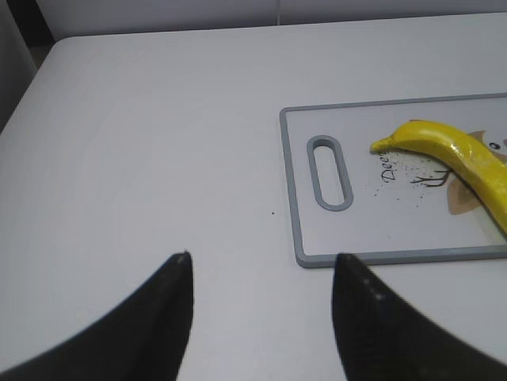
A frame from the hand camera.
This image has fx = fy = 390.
(1) Operator check: the banana left or right of TCP?
Solution: Hmm, right.
(2) Determine how far the end effector tips are from the cutting board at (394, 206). A rough figure will do.
Solution: Close to 316 mm.
(3) How far forward must the end effector still travel before its fingertips come level with the banana? A rough figure will do.
Solution: Around 307 mm to go.
